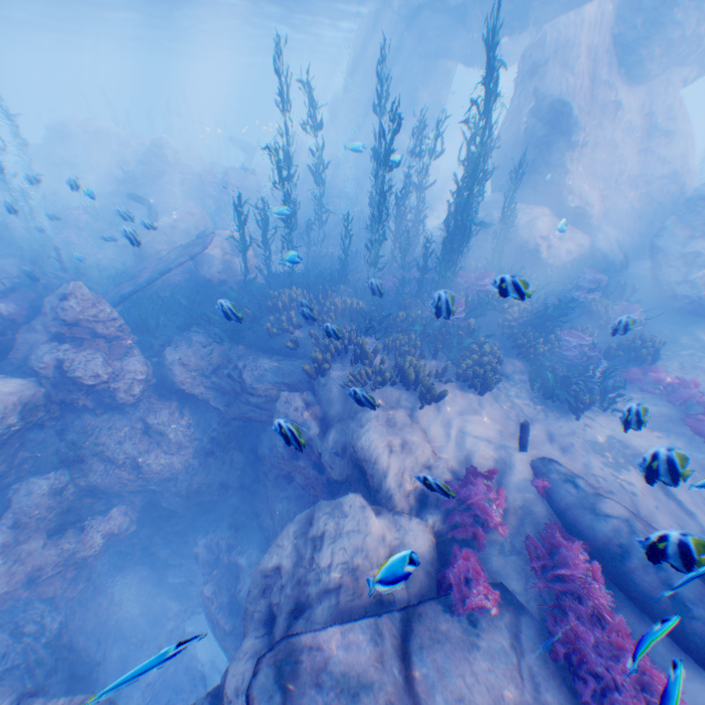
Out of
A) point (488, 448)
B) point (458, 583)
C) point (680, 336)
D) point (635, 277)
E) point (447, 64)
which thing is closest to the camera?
point (458, 583)

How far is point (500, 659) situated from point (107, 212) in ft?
90.4

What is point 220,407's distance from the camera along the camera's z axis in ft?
35.3

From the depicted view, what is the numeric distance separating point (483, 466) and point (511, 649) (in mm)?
3310

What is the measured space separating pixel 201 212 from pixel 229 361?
12.3m

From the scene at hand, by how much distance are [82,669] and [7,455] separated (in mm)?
6331

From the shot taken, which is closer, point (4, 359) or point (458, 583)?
point (458, 583)

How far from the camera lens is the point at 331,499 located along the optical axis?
7145 mm

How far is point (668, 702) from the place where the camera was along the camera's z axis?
2508 millimetres

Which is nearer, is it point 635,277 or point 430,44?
point 635,277

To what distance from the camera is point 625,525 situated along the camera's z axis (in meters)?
6.27

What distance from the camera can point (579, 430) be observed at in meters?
9.21

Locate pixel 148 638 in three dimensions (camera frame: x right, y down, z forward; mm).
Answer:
(-7454, 10428, 12859)

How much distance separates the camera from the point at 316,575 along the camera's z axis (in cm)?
624

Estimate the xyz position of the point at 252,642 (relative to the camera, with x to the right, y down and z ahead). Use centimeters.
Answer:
(-166, 484, 588)

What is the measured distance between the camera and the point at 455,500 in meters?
7.23

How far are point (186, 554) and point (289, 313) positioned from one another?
10.1 m

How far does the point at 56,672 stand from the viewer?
880cm

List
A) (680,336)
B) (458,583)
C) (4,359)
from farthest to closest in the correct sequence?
(680,336)
(4,359)
(458,583)

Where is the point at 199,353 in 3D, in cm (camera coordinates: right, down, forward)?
(-486, 2, 1123)

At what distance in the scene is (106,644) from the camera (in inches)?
442

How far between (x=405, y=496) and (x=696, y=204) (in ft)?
55.8

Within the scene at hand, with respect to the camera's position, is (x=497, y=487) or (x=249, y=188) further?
(x=249, y=188)
